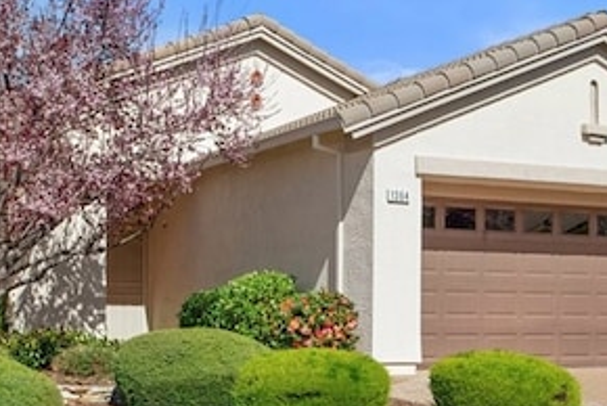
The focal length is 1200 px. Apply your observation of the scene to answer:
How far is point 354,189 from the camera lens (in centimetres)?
1556

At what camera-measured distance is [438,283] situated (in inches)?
635

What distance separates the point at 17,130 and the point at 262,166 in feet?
15.6

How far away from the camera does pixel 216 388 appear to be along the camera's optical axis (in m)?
11.8

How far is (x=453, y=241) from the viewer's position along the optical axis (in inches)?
643

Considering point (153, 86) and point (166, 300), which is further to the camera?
point (166, 300)

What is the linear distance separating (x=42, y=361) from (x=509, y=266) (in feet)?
21.1

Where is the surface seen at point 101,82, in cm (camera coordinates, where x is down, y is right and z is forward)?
(-147, -247, 1503)

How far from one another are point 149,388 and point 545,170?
688 cm

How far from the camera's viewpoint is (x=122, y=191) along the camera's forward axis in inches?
589

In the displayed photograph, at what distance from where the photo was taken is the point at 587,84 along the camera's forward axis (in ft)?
54.7

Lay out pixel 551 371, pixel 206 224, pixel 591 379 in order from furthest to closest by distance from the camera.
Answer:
pixel 206 224, pixel 591 379, pixel 551 371

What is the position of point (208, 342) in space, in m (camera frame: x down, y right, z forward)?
(1.41, -0.96, 12.22)

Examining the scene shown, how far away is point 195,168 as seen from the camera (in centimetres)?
1688

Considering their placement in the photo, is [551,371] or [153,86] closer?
[551,371]

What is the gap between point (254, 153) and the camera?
1771cm

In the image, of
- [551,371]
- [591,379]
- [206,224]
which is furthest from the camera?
[206,224]

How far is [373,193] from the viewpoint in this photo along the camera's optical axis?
15.2 meters

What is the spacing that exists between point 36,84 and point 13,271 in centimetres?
296

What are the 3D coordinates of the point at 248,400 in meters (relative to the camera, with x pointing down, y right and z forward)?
(1.81, -0.51, 10.99)

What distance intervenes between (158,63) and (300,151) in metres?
2.28

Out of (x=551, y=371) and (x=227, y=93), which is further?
(x=227, y=93)

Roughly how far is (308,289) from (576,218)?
411cm
